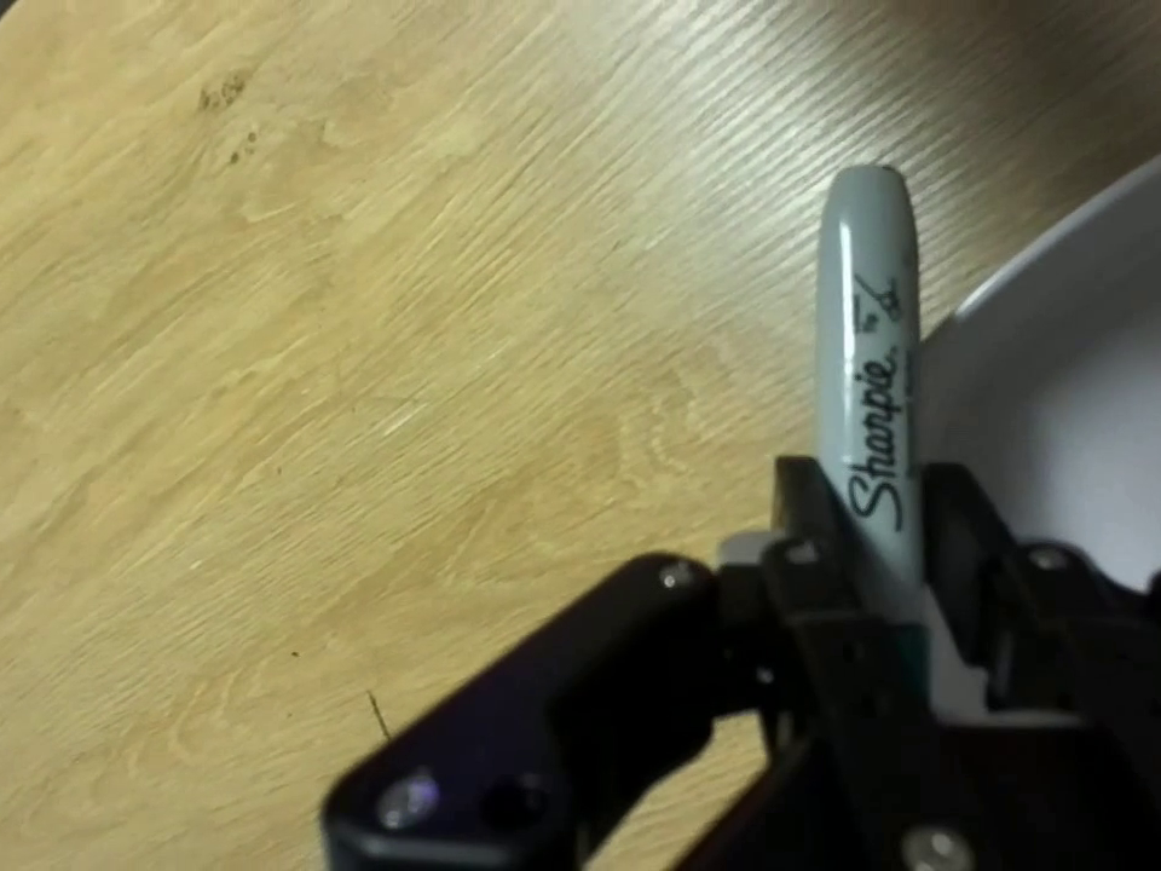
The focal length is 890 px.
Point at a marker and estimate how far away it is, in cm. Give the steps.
Pixel: (867, 246)
Edge pixels: (817, 396), (913, 395)
Span in the image = √((913 − 817)² + (396 − 395)²) = 96 px
Physical span ≈ 1.7 cm
Depth = focal length × physical span ÷ span in the image = 890 × 1.7 ÷ 96 = 15.8 cm
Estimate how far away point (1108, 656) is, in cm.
9.8
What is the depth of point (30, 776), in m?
0.418
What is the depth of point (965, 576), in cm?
14.2
